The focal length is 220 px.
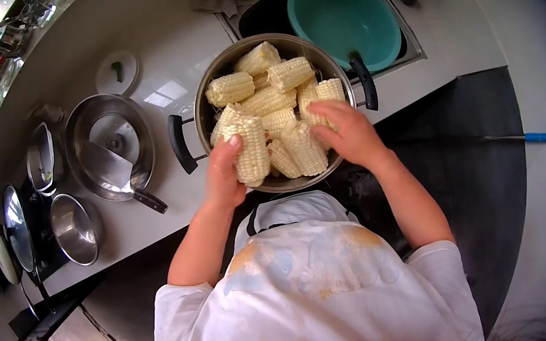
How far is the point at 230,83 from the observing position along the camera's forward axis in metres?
0.376

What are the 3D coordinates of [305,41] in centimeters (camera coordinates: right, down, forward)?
(6.5, -24.7, 36.7)

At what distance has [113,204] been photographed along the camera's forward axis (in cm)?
50.6

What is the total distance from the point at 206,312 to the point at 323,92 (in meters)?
0.411

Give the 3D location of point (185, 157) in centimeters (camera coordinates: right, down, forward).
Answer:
(-15.2, -2.3, 36.2)

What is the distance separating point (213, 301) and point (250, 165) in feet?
0.648

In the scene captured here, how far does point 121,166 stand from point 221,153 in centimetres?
36.7

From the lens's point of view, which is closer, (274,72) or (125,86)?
(274,72)

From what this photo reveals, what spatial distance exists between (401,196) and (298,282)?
205 mm

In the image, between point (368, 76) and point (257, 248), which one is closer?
point (257, 248)

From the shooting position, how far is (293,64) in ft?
1.228

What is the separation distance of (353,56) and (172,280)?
82.8 centimetres

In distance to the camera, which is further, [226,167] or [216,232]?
[216,232]

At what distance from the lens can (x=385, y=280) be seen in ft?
0.671

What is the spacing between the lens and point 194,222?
30.9cm

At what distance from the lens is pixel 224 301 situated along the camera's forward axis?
0.781 feet

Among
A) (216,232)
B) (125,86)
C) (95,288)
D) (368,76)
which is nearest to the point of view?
(216,232)

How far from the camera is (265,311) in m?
0.203

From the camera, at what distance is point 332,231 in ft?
1.003

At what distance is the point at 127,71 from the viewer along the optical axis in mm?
469

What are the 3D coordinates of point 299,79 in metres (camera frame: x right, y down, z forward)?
(0.051, -0.171, 0.384)

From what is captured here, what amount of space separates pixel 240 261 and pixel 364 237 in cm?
17.4

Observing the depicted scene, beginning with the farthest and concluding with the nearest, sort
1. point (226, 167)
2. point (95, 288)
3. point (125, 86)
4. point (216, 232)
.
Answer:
point (95, 288), point (125, 86), point (216, 232), point (226, 167)
